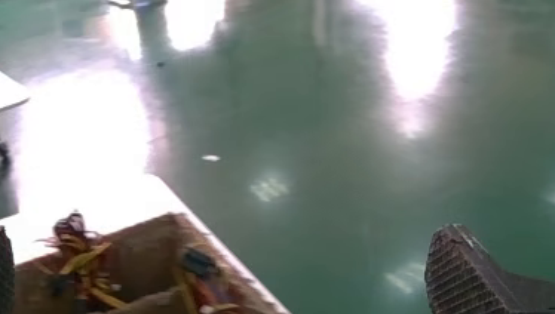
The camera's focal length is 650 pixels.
Q1. Looking at this photo, what's the depth of the surface at (156, 61)?
(a) 29.2 feet (b) 14.3 feet (c) 20.5 feet (d) 41.8 feet
A1. b

Q2. distance the surface at (33, 142) and the surface at (549, 203)
(a) 3.9 feet (b) 1.9 feet (c) 0.9 feet (d) 8.1 feet
A2. d

Q3. The surface at (33, 142) is how far from the camera?
(a) 11.1 feet (b) 5.7 feet (c) 2.9 feet
A3. a

